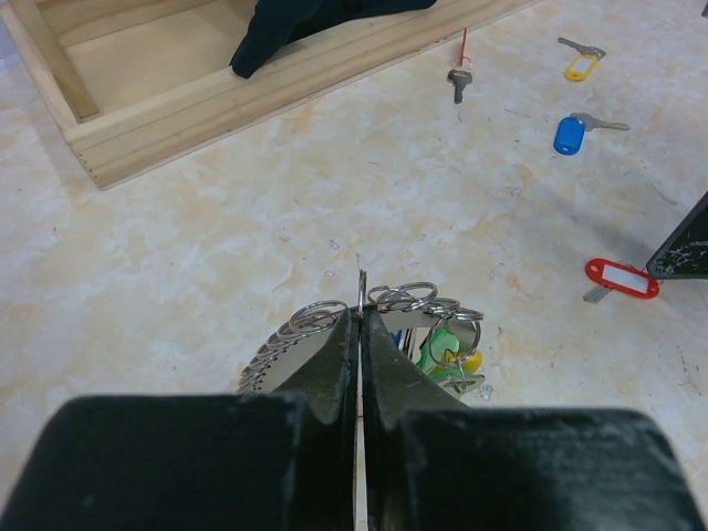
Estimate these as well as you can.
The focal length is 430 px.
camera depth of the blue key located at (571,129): 384 mm
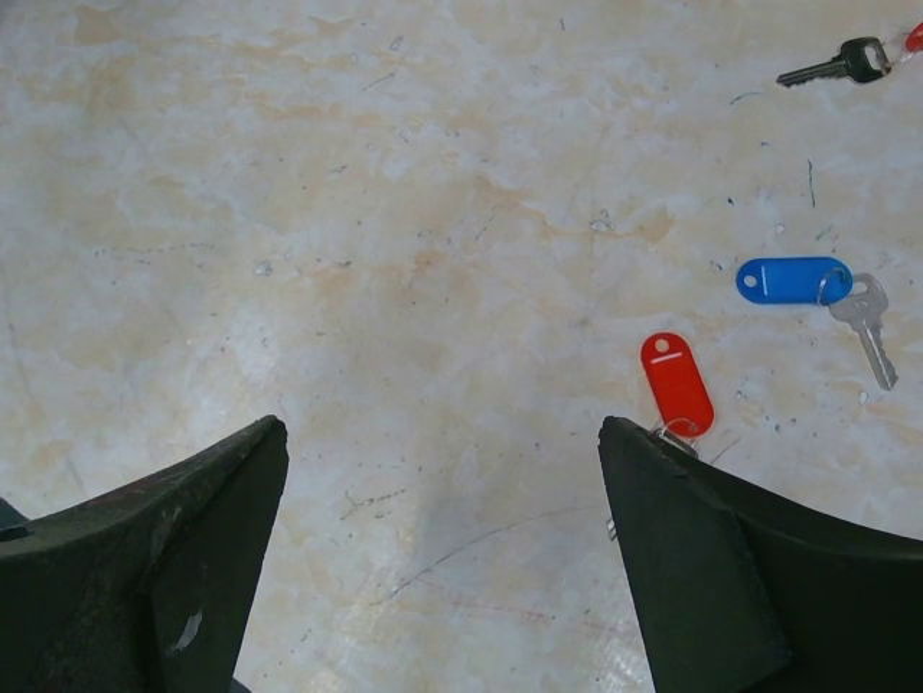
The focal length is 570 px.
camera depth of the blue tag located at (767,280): 256 mm
